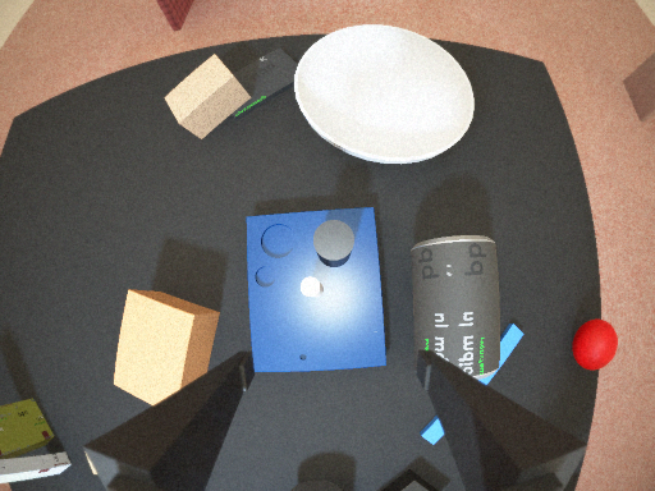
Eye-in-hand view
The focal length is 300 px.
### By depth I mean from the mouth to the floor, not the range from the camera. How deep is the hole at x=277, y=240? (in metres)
0.004 metres

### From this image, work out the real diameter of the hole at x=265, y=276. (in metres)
0.018 metres

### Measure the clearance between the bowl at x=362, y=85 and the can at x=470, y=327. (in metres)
0.070 metres

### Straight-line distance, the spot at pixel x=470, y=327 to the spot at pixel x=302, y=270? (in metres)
0.145 metres

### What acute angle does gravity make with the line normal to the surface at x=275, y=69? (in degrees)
0°

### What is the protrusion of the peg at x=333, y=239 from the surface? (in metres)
0.049 metres

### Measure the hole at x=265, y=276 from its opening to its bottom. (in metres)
0.004 metres

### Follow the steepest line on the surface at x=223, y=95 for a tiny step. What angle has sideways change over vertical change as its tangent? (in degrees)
1°

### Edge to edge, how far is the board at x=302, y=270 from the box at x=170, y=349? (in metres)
0.035 metres

